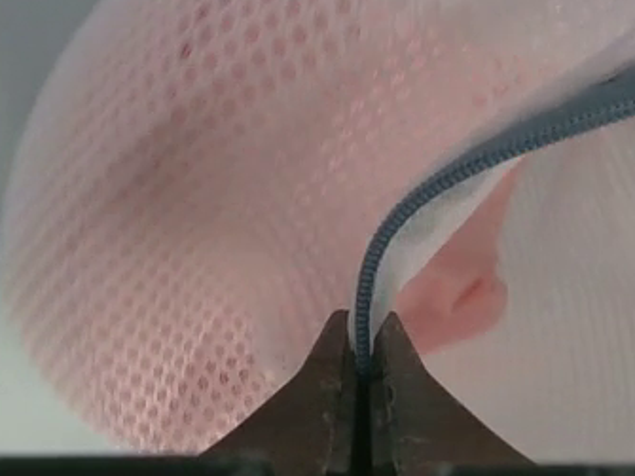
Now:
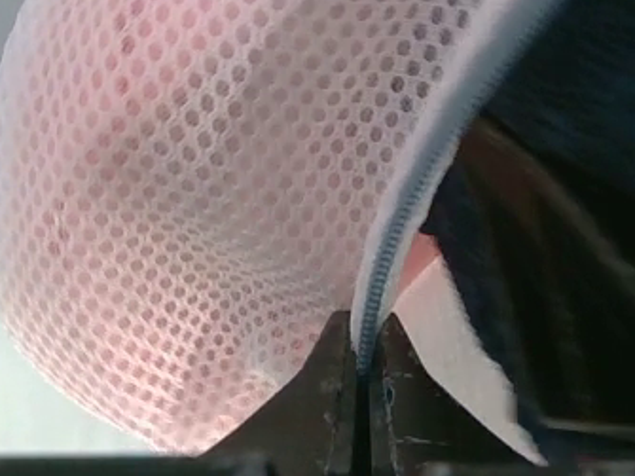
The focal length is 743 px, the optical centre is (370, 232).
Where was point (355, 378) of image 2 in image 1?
on the gripper
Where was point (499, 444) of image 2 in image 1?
on the gripper
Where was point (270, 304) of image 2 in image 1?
hidden
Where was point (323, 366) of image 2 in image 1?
on the gripper
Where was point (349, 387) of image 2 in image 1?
on the gripper
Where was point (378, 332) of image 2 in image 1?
on the gripper
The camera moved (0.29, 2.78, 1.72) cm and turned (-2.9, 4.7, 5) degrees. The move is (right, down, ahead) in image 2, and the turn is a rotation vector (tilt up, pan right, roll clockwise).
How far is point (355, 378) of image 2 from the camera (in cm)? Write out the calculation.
Match in image 1: it moves with the camera, so can't triangulate
Depth ≈ 10.7 cm
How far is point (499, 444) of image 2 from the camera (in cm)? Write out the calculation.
Match in image 1: it moves with the camera, so can't triangulate
Depth ≈ 8.1 cm
